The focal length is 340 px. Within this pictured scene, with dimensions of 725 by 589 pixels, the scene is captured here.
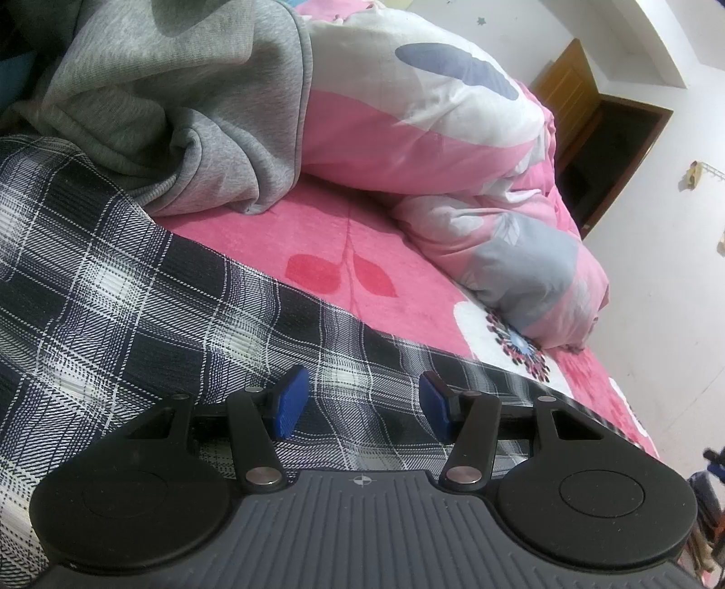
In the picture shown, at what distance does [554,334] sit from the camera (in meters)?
0.409

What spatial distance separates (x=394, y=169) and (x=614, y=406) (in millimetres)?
608

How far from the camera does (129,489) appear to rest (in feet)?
0.158

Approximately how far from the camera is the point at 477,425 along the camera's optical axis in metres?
0.080

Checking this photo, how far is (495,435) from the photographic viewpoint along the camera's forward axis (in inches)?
2.99

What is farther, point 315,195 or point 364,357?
point 315,195

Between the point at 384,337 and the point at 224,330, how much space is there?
0.378ft

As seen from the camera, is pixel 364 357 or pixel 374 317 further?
pixel 374 317

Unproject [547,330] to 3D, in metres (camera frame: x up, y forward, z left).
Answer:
(-0.035, 0.404, -0.239)

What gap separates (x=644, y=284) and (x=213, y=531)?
1916mm

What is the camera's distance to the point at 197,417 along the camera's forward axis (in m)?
0.084

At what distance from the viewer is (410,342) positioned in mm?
245

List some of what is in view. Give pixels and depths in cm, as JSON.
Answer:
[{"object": "grey sweatshirt", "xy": [159, 91], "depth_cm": 13.6}, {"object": "puffy quilt", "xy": [431, 136], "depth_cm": 29.3}, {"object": "bed", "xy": [363, 236], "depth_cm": 33.2}, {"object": "plaid shirt", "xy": [136, 317], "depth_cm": 11.0}]

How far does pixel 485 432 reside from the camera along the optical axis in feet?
0.252

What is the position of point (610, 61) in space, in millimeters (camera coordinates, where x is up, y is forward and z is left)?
(1936, 1675, -1955)

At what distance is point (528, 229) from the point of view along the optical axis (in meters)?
0.389

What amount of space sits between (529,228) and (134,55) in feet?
1.398

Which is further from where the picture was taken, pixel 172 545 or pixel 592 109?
pixel 592 109
